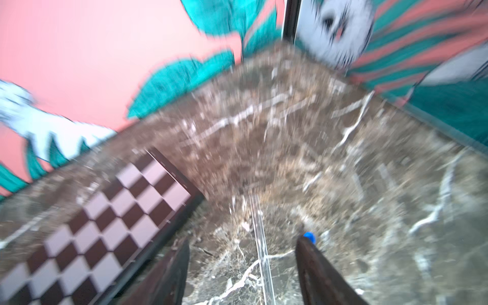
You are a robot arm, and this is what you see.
(1) Along the tool's pointing axis, how far past the tip is the tube located at (261, 250)?
Solution: Around 4.1 inches forward.
(2) how far left or right do the fingers have to go to be in line with the tube located at (261, 250)
Solution: Looks like 1.3 inches right.
